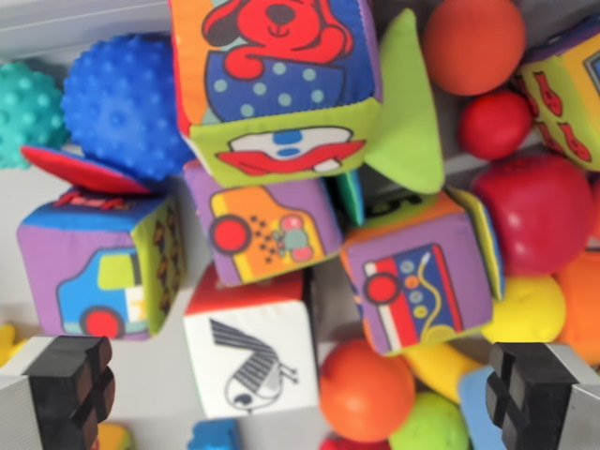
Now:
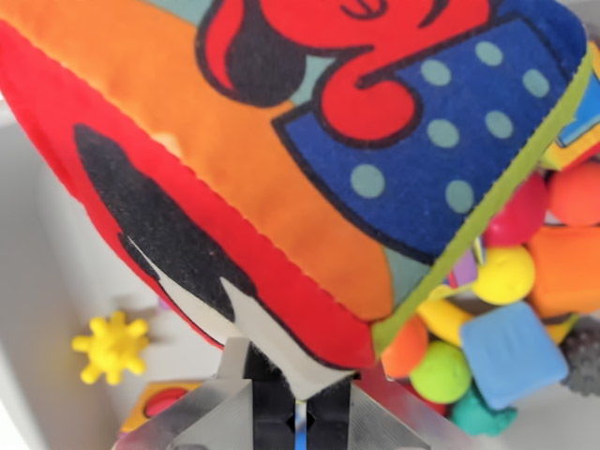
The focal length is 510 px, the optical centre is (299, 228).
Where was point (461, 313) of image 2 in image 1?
[465, 361]
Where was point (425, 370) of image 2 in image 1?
[409, 434]
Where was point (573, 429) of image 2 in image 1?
out of view
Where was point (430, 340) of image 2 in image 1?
[418, 392]
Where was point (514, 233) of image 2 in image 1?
[544, 259]
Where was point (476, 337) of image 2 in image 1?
[481, 396]
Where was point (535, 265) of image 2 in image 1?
[566, 303]
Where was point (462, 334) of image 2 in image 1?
[461, 386]
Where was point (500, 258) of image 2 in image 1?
[522, 291]
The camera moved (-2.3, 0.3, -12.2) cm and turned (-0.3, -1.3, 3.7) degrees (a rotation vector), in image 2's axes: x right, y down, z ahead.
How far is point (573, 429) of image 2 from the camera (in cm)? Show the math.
In image 1: out of view, so can't triangulate
Depth by eye ≈ 53.4 cm
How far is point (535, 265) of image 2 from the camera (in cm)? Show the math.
In image 1: (566, 303)
Lens distortion: small
Without the rotation = (566, 303) rotated by (0.3, 1.3, -3.7) degrees = (585, 283)
Shift in x = 585 − 535 = 50 px
Pixels from centre = 585 − 299 = 286 px
Depth = (focal length × move right − pixels from centre × move ahead) / shift = (510 × (-2.3) − 286 × (-12.2)) / 50 = (-1173 − (-3489.2)) / 50 = 2316.2 / 50 = 46.3 cm
